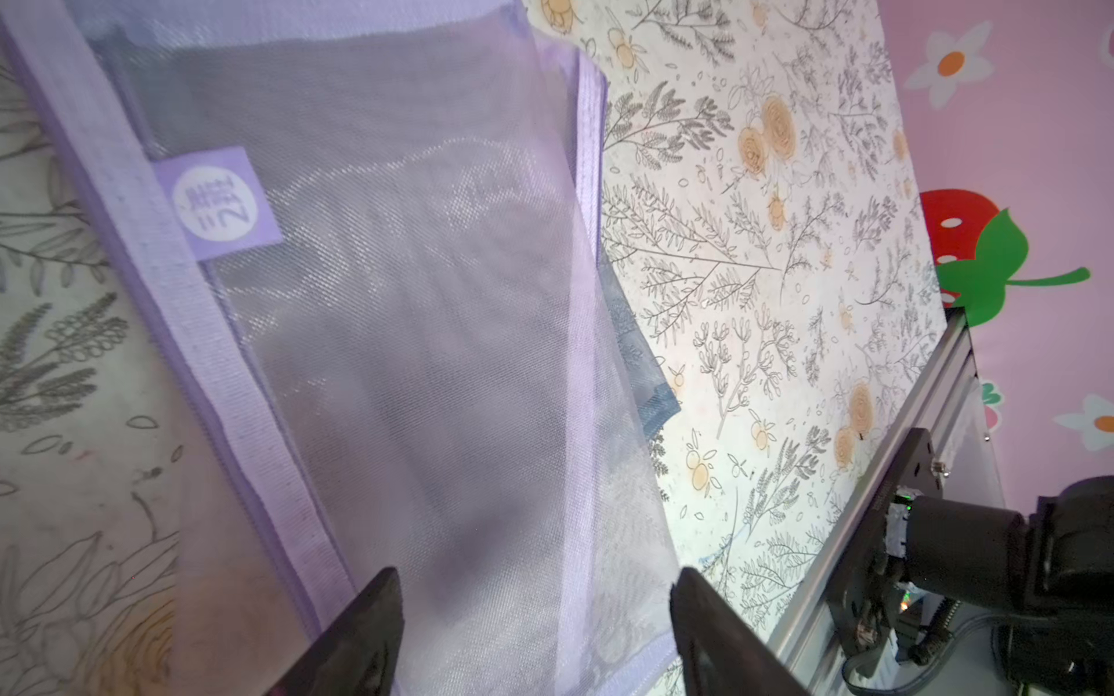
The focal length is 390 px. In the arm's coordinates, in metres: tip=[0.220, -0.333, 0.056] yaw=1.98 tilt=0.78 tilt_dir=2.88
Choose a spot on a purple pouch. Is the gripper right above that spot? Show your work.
Purple pouch: pixel (393, 303)
Going straight down, the gripper lands at: (479, 534)
Offset right in the picture: about -0.031 m
Offset up in the picture: about 0.070 m
Picture right, in the arm's axes = (cos(yaw), sin(yaw)) = (cos(1.98), sin(1.98)) = (-0.398, 0.917)
Picture up, in the arm's axes = (-sin(yaw), cos(yaw)) = (-0.917, -0.398)
Move = offset right * picture right + offset up * picture up = -0.031 * (-0.398, 0.917) + 0.070 * (-0.917, -0.398) = (-0.052, -0.056) m
Target = tip + move = (0.220, -0.333) + (-0.052, -0.056) = (0.168, -0.389) m
Distance to move = sqrt((-0.052)^2 + (-0.056)^2) = 0.076 m
Lined up (within 0.02 m)? 0.076 >= 0.02, so no
